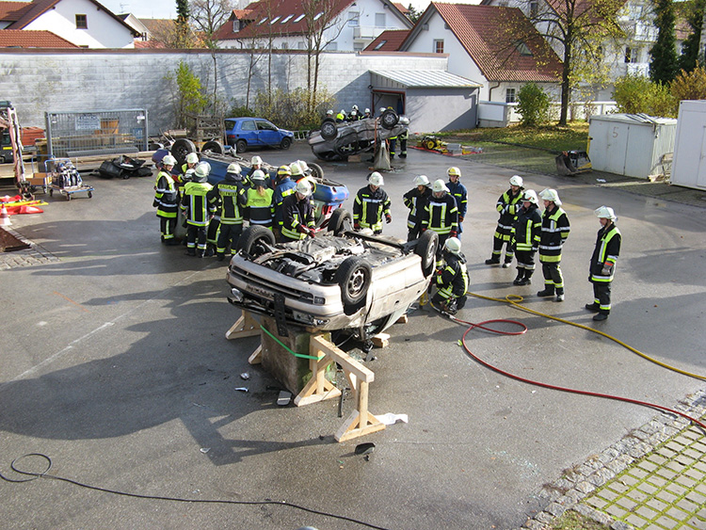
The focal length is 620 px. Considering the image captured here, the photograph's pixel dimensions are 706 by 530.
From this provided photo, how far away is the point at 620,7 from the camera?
27.6m

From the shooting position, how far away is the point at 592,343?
8234 mm

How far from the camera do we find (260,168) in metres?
11.9

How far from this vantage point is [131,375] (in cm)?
704

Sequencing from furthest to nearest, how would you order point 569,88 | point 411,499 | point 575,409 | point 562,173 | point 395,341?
1. point 569,88
2. point 562,173
3. point 395,341
4. point 575,409
5. point 411,499

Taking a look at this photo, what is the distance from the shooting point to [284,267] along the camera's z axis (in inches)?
269

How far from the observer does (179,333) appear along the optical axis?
26.8ft

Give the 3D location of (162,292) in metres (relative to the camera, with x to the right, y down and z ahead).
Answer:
(-2.97, 0.43, 9.64)

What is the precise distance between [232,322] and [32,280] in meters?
3.86

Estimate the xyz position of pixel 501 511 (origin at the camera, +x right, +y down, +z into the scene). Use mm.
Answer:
(1204, 2002, 5016)

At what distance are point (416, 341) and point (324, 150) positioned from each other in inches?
593

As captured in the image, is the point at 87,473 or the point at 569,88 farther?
the point at 569,88

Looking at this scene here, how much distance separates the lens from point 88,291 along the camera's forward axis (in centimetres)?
963

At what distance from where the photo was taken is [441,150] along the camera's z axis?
2506 centimetres

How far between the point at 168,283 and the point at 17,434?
4349 millimetres

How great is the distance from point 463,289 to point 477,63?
2730 cm

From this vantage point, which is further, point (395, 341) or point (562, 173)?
point (562, 173)

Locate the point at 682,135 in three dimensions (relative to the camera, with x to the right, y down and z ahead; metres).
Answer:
(9.60, -3.78, 17.98)

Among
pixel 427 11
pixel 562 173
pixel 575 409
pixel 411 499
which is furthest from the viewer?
pixel 427 11

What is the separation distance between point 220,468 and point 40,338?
3.86 meters

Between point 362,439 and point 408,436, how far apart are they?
0.44m

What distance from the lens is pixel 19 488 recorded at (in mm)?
5098

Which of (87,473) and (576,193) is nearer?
(87,473)
